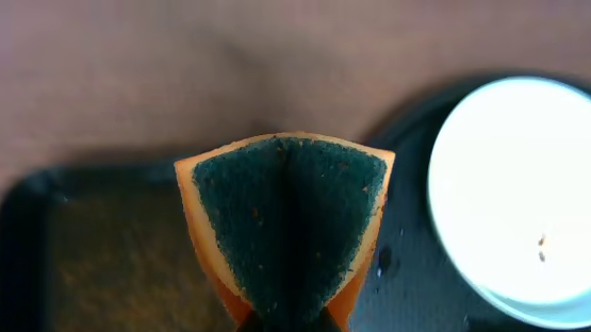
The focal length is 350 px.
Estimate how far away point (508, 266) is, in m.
0.256
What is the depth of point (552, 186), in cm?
27.6
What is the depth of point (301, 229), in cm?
8.4
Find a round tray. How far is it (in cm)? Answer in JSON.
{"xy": [412, 287], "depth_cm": 24.8}
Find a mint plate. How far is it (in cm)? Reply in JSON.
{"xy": [525, 197], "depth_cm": 27.1}
